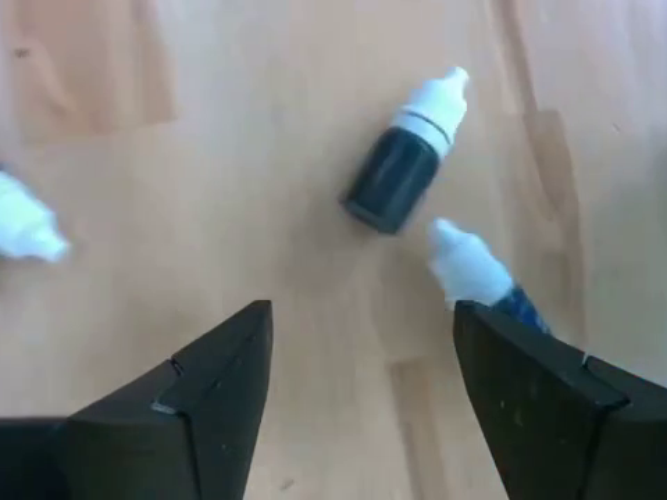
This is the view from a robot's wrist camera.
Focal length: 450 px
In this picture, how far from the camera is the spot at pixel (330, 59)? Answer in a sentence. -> The spot at pixel (330, 59) sits about 0.130 meters away.
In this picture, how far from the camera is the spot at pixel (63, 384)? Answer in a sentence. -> The spot at pixel (63, 384) sits about 0.122 meters away.
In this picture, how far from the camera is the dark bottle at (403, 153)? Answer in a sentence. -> The dark bottle at (403, 153) sits about 0.115 meters away.
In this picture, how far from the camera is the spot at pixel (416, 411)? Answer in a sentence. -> The spot at pixel (416, 411) sits about 0.129 meters away.
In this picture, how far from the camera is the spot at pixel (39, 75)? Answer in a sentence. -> The spot at pixel (39, 75) sits about 0.124 meters away.
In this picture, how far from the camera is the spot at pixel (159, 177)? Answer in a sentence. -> The spot at pixel (159, 177) sits about 0.125 meters away.
